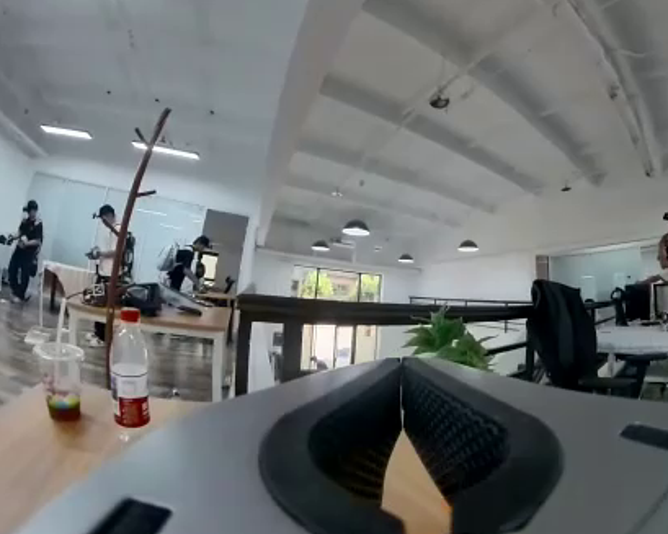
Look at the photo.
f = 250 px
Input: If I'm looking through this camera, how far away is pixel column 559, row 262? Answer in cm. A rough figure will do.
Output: 433 cm.
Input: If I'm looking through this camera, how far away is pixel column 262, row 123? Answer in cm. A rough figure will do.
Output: 403 cm.
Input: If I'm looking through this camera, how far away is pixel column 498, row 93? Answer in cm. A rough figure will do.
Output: 209 cm.
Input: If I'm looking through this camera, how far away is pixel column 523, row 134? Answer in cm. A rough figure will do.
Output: 291 cm.
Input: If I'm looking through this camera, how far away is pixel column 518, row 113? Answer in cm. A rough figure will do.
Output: 225 cm.
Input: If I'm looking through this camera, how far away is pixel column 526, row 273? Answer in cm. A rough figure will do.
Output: 472 cm.
